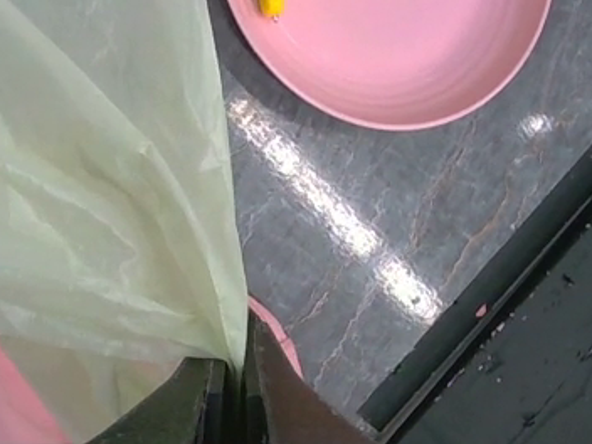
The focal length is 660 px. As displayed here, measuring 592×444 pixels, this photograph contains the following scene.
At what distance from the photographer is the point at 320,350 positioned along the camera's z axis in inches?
15.16

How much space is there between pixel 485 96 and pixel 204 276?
31.8cm

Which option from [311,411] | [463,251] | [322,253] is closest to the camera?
[311,411]

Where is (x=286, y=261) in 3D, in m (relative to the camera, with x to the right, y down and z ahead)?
(-0.006, 0.023, 0.376)

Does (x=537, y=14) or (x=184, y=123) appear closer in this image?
(x=184, y=123)

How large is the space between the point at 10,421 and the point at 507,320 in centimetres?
30.1

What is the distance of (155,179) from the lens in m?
0.101

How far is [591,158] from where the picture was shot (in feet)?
1.476

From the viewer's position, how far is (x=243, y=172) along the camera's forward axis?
0.365 metres

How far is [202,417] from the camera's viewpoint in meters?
0.089

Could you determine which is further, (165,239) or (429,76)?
(429,76)

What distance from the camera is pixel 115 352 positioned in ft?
0.377

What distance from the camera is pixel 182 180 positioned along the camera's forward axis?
0.333 ft

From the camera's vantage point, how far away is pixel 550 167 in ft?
1.418

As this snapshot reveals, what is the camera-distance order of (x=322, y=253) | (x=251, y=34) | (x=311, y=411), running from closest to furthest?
(x=311, y=411) < (x=251, y=34) < (x=322, y=253)

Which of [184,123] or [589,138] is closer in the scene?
[184,123]

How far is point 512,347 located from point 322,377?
0.129m

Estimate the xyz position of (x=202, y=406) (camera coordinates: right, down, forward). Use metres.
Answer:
(-0.013, 0.027, 0.093)

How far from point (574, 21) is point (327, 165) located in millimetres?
190

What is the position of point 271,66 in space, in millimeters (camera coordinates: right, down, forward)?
(-13, -80, 344)

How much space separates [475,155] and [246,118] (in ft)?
0.477

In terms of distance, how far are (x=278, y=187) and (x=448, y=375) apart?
16.3 cm

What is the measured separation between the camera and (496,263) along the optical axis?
0.428m
